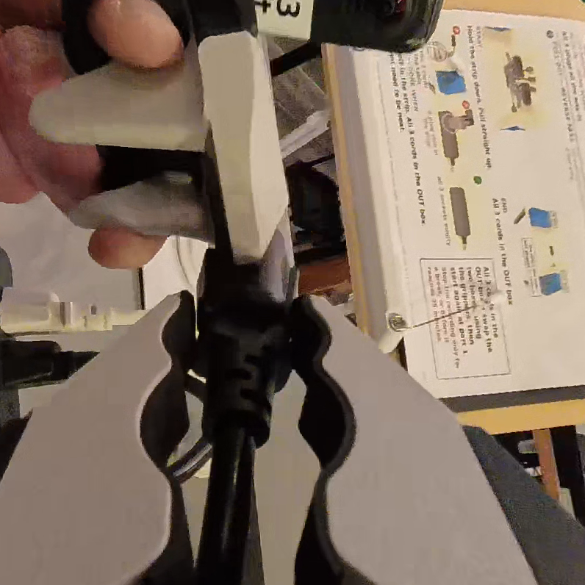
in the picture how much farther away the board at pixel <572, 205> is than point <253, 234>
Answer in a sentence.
The front-to-back separation from point <253, 234> back to the board at pixel <572, 205> is 33.0 centimetres.
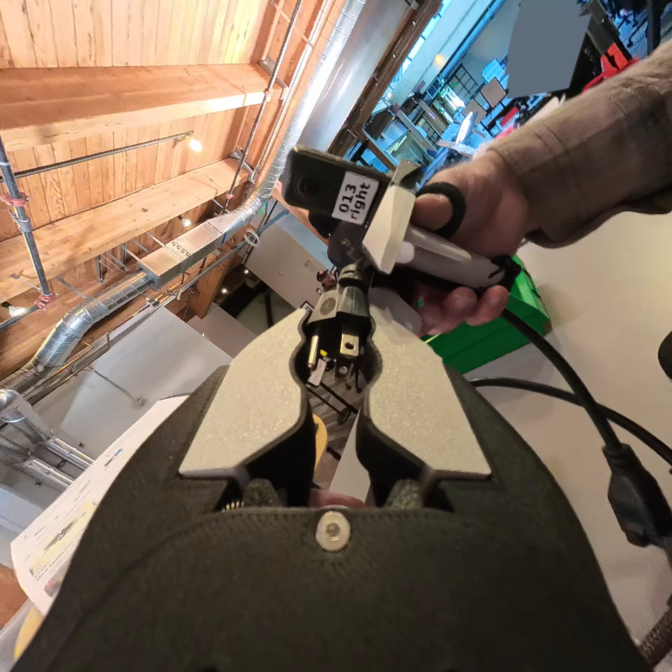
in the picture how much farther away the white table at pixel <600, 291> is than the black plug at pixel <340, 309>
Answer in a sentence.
The front-to-back separation from the black plug at pixel <340, 309> back to the white table at pixel <600, 291> is 28.6 centimetres.
